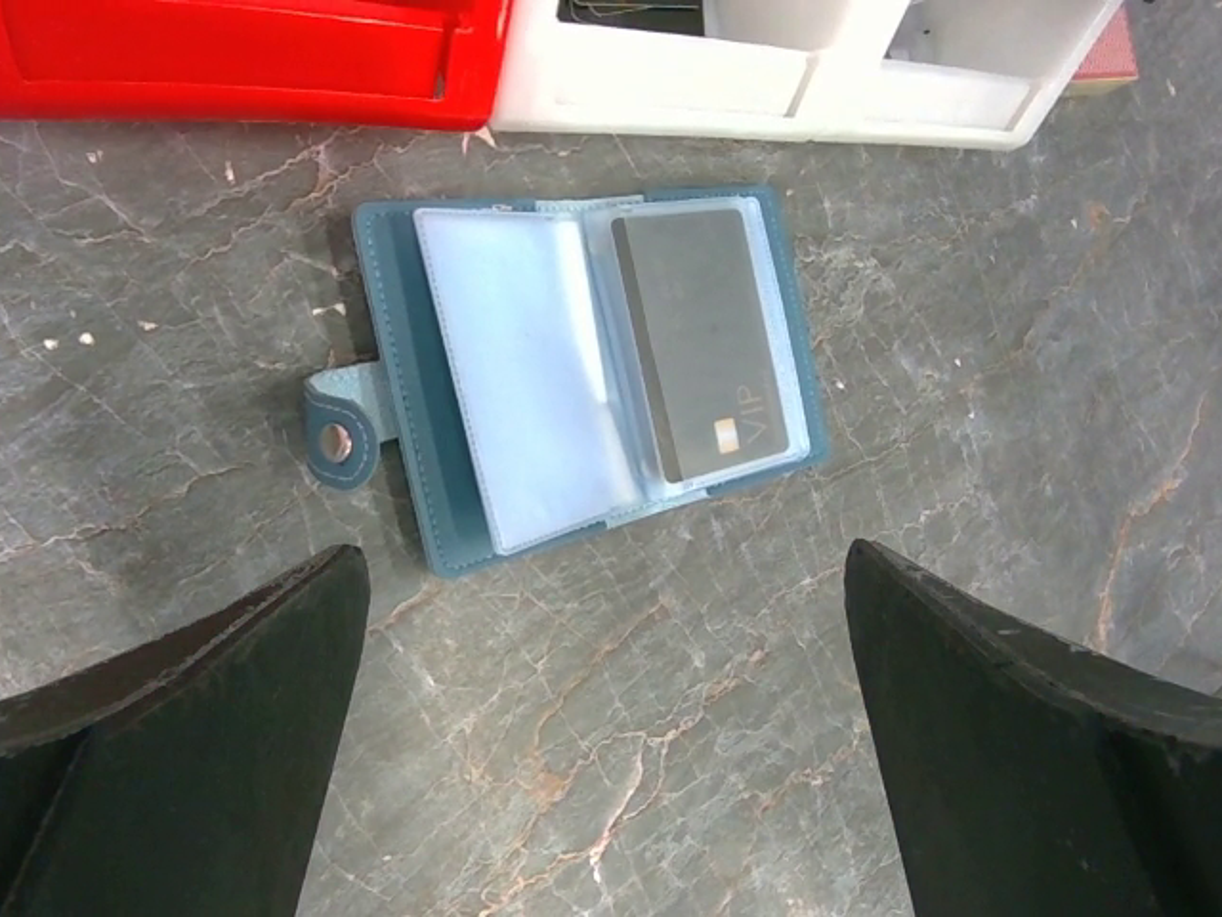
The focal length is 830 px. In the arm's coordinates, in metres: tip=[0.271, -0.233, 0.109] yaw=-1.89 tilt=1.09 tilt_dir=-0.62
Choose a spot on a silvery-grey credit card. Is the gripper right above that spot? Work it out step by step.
Silvery-grey credit card: pixel (682, 249)
Where the gripper would land: (450, 566)
Offset right in the picture ≈ 0.074 m
Offset up in the picture ≈ 0.102 m
Picture right, in the arm's axes = (cos(yaw), sin(yaw)) = (cos(-1.89), sin(-1.89)) = (-0.314, -0.949)
Picture up, in the arm's axes = (-sin(yaw), cos(yaw)) = (0.949, -0.314)
Move = offset right * picture right + offset up * picture up = 0.074 * (-0.314, -0.949) + 0.102 * (0.949, -0.314) = (0.074, -0.102) m
Target = tip + move = (0.271, -0.233) + (0.074, -0.102) = (0.345, -0.335) m
Distance to move = sqrt(0.074^2 + (-0.102)^2) = 0.126 m
Lined up (within 0.02 m)? 0.126 >= 0.02, so no
